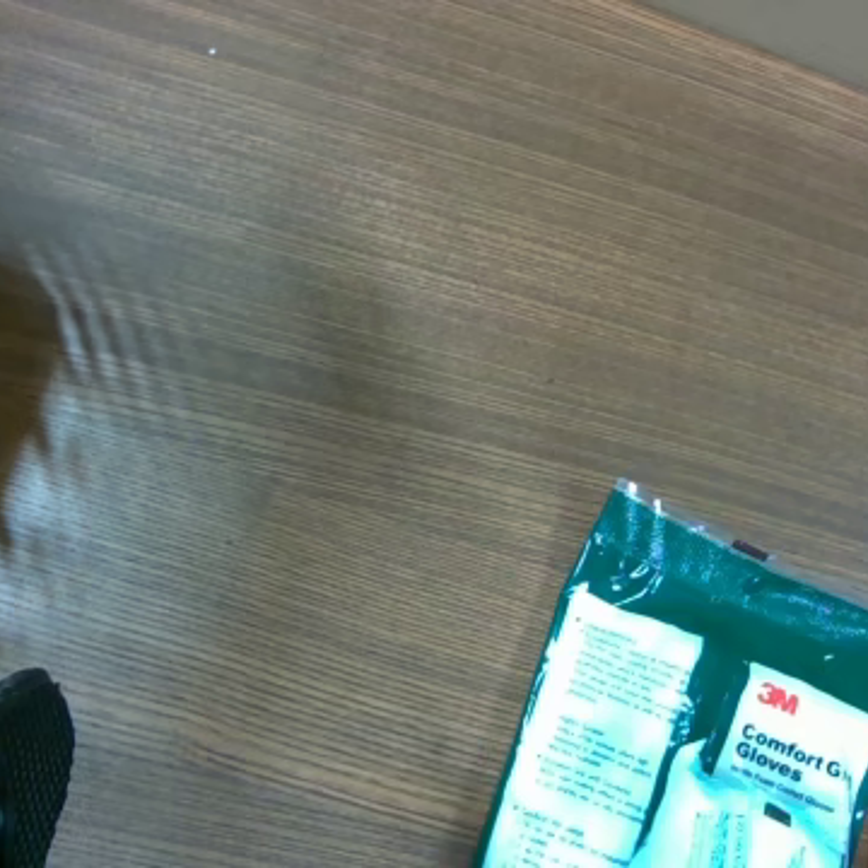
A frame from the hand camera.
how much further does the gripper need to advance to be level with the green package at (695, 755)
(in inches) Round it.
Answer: 5
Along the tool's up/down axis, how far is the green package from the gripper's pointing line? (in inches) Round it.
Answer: 6 down
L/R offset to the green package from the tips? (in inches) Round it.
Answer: 3 to the right
